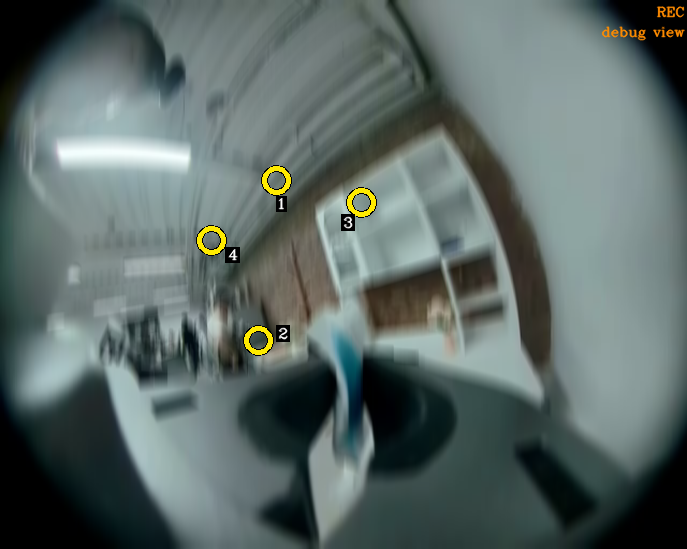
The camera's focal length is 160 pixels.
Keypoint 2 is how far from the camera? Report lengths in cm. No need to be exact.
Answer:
approx. 239 centimetres
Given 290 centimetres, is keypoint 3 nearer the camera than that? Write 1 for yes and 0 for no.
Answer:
1
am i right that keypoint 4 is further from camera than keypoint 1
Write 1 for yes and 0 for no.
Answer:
1
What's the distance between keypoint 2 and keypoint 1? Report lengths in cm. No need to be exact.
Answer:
approx. 243 centimetres
